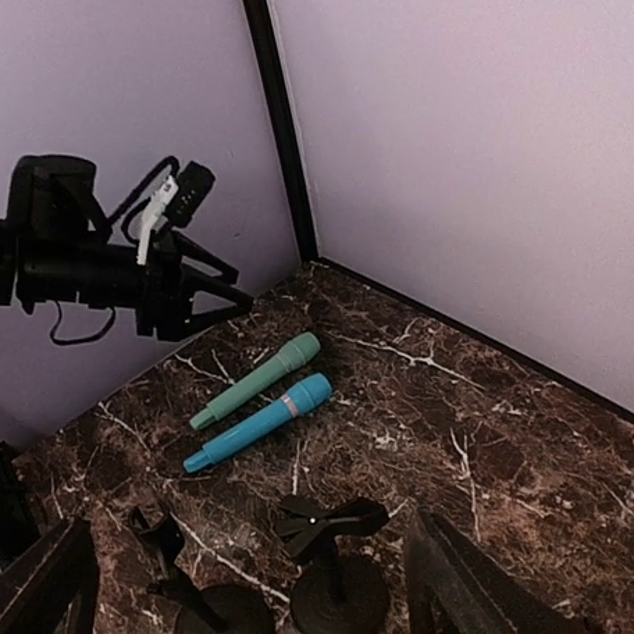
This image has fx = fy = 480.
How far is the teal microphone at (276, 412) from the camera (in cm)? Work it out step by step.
Physical size ≈ 23.6 cm
Opposite edges: (184, 466), (328, 383)
Size in the image = sqrt((328 - 184)^2 + (466 - 383)^2) = 166 px
Depth = focal length * physical size / size in the image = 480 * 23.6 / 166 = 68.2 cm
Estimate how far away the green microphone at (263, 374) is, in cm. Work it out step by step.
Physical size ≈ 23.3 cm
Opposite edges: (190, 423), (316, 339)
Size in the image = sqrt((316 - 190)^2 + (423 - 339)^2) = 151 px
Depth = focal length * physical size / size in the image = 480 * 23.3 / 151 = 74.1 cm
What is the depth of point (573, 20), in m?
0.36
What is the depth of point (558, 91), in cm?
42.6
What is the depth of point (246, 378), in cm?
71.2
